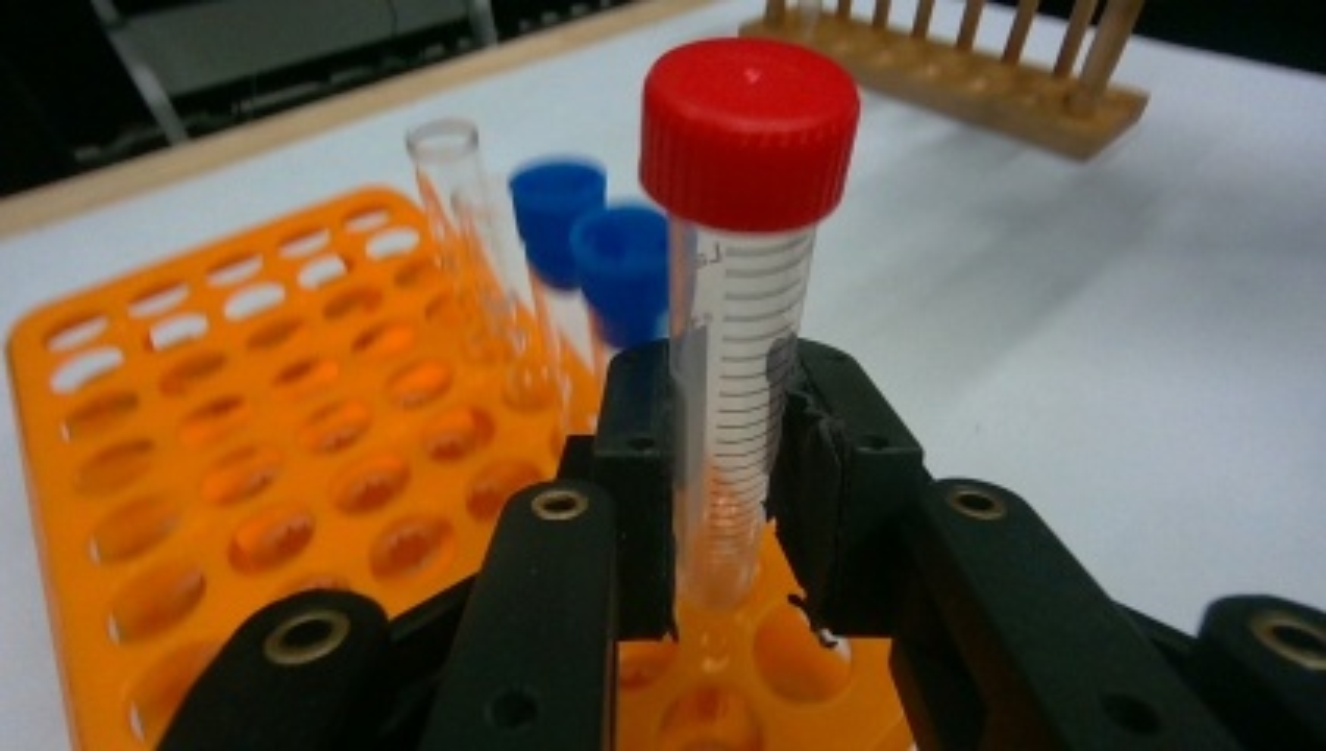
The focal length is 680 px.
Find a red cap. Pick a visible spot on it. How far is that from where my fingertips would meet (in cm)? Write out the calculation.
Where the fingertips would meet: pixel (720, 422), depth ≈ 11.4 cm
Red cap: pixel (752, 101), depth ≈ 5.0 cm
Forward = object depth - fingertip depth = 5.0 - 11.4 = -6.4 cm
Right of the fingertips ≈ -0.3 cm
Down from the fingertips ≈ -2.8 cm
Distance = √(forward² + right² + down²) = √((-6.4)² + (-0.3)² + (-2.8)²) = 7.0 cm
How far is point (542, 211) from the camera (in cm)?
10.9
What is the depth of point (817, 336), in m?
0.258
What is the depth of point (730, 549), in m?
0.098
